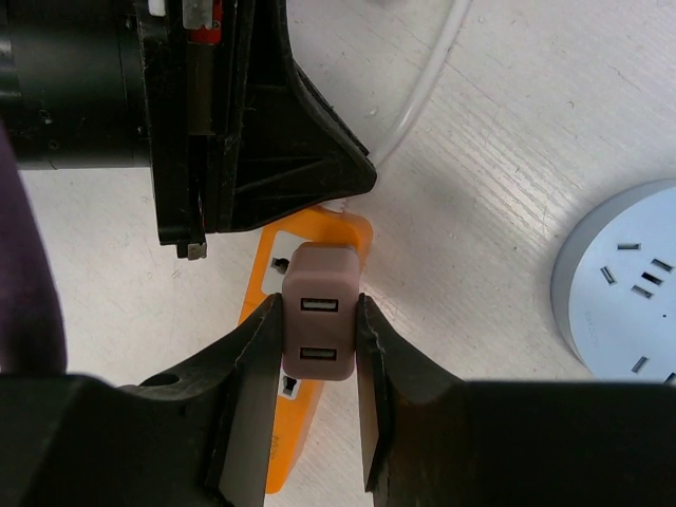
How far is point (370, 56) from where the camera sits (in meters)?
0.206

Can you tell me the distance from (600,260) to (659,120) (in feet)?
0.230

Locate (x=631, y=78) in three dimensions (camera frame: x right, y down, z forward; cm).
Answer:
(12.8, -7.9, 17.9)

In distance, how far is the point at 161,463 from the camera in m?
0.051

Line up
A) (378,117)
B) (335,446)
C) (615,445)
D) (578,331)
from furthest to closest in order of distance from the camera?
(335,446)
(378,117)
(578,331)
(615,445)

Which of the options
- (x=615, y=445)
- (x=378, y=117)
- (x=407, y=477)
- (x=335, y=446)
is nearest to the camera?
(x=615, y=445)

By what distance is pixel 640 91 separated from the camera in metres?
0.179

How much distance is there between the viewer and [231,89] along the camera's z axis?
11.5cm

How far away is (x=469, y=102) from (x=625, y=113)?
68 millimetres

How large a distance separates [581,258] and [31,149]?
198 millimetres

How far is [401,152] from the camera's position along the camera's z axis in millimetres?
210

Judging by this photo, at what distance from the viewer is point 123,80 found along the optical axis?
109 mm

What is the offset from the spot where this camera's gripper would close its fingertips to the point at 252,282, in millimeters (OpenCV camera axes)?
(-36, -5, 55)

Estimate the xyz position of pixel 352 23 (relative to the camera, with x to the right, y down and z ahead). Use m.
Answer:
(0.007, -0.118, 0.206)

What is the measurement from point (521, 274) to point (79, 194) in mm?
269

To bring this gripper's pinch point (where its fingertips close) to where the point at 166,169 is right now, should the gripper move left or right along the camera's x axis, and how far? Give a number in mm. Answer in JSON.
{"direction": "left", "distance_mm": 44}

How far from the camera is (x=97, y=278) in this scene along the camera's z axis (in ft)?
0.892

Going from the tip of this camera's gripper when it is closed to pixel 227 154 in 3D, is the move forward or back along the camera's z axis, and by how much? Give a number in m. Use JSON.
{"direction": "back", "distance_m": 0.018}

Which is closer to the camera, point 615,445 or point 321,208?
point 615,445

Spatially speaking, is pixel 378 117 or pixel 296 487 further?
pixel 296 487

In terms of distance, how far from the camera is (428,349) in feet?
0.730

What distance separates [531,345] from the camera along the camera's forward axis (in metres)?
0.208

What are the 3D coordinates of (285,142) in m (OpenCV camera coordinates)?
(-0.020, -0.044, 0.155)

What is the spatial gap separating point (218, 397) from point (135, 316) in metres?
0.236

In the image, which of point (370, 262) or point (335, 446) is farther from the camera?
point (335, 446)

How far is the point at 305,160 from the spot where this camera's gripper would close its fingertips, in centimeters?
6.0
